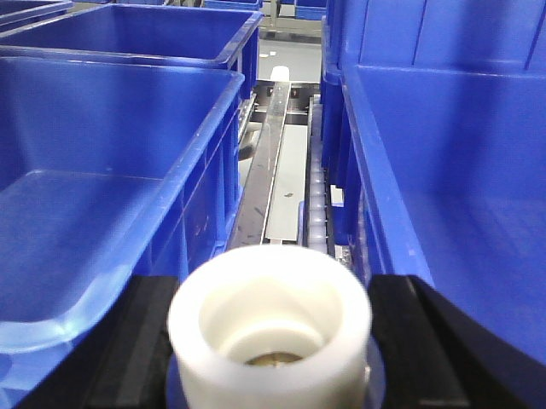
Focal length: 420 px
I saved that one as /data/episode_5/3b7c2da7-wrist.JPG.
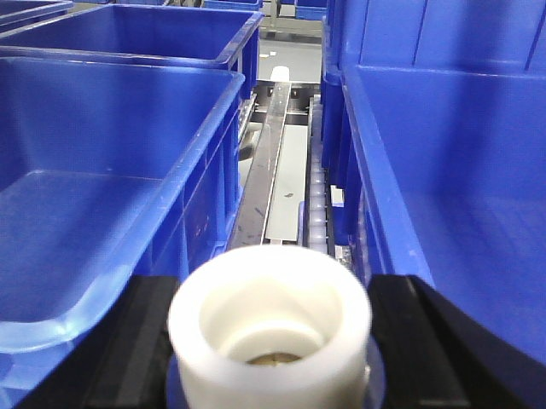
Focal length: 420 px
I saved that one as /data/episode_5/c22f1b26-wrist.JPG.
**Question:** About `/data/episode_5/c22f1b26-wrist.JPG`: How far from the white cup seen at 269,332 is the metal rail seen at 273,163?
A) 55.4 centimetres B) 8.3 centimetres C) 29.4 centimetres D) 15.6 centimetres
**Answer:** A)

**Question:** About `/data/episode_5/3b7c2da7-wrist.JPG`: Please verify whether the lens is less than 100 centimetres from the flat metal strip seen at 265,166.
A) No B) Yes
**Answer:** B)

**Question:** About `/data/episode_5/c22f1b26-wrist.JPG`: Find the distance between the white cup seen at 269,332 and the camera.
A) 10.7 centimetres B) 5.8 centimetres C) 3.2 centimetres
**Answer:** A)

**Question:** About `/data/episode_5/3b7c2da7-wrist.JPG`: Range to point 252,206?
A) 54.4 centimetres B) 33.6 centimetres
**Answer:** A)

